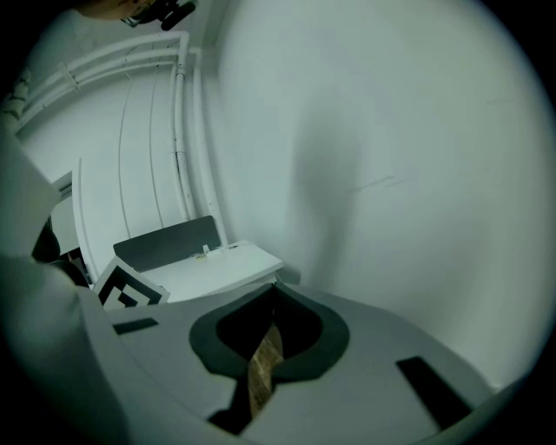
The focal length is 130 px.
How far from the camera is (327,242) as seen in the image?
429 mm

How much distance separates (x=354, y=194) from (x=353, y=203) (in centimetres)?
2.6

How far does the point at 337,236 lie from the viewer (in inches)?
15.18

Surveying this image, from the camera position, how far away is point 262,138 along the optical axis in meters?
0.585

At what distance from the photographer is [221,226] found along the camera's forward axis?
0.940 meters

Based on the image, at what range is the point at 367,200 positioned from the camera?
0.277 m

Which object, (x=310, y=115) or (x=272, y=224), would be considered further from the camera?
(x=272, y=224)

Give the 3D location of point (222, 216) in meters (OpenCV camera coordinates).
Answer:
(-0.445, -0.030, 1.052)

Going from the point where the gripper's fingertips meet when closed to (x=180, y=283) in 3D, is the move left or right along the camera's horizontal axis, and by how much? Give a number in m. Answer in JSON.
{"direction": "left", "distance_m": 0.399}

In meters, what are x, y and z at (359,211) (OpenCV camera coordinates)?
(0.212, -0.023, 0.303)

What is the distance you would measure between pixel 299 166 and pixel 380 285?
453 millimetres

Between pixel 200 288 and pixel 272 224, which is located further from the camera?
pixel 272 224

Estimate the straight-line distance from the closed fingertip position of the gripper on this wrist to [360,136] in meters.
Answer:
0.344

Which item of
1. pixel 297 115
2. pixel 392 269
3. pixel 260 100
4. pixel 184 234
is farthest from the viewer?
pixel 184 234

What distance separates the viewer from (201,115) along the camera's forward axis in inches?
34.41

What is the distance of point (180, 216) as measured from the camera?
2.903 feet

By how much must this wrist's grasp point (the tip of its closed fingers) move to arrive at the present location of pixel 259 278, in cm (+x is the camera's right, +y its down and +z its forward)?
(-5.6, 16.3, 35.7)

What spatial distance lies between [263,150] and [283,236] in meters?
0.449

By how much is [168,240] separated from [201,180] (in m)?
0.501

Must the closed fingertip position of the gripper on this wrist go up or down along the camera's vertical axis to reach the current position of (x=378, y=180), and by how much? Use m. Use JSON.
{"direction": "up", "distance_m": 0.141}

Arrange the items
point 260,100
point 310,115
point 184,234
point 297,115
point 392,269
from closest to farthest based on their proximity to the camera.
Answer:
point 392,269, point 310,115, point 297,115, point 260,100, point 184,234

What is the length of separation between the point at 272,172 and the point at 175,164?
778mm

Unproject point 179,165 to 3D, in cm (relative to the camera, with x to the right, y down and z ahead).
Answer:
(-72.6, -41.2, 81.5)

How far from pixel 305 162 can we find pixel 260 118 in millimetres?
385

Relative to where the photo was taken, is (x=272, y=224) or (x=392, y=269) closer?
(x=392, y=269)

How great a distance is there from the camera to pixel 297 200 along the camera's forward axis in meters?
0.504

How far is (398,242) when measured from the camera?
0.231 meters
